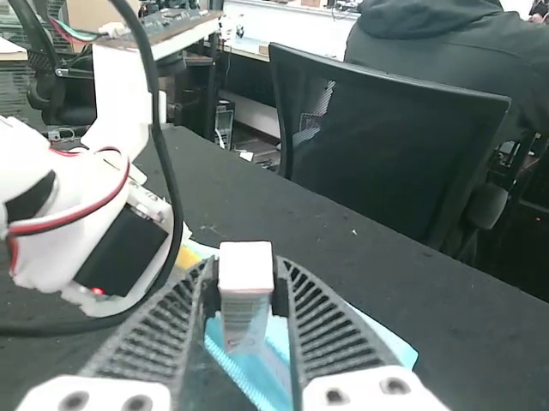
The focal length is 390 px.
[request] What's the z-distance of the black chair @ (386, 145) from the camera (mm)?
[reply] 676 mm
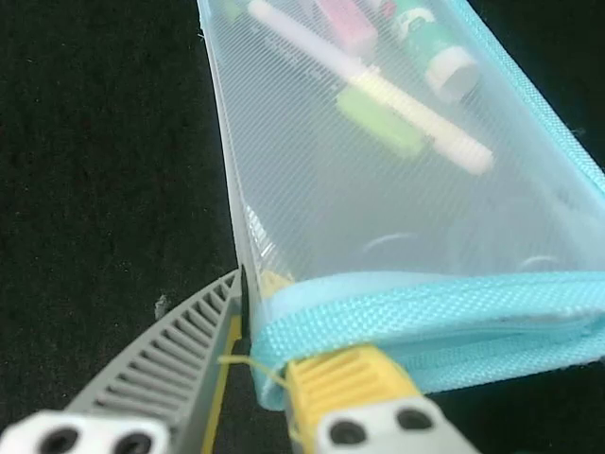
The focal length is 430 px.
[request] What's the z-distance of the green capped tube @ (437, 55) from the camera (mm)?
[reply] 208 mm
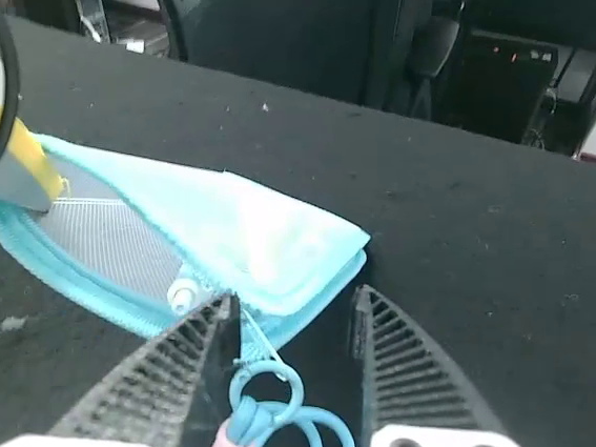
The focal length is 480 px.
[request] What's the z-distance of the surface at (95, 317) from the camera (mm)?
[reply] 272 mm
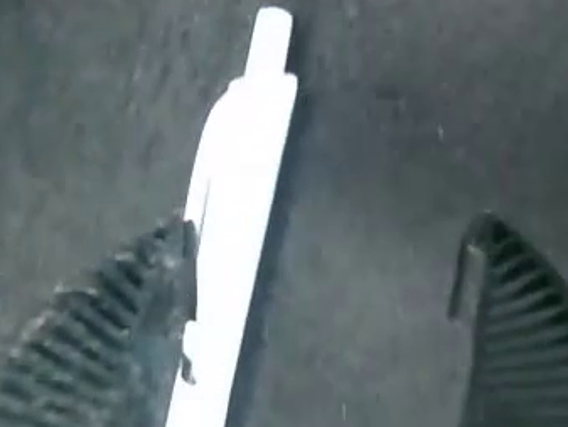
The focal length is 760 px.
[request] What's the z-distance of the pen @ (236, 184) from the camera (mm)?
[reply] 132 mm
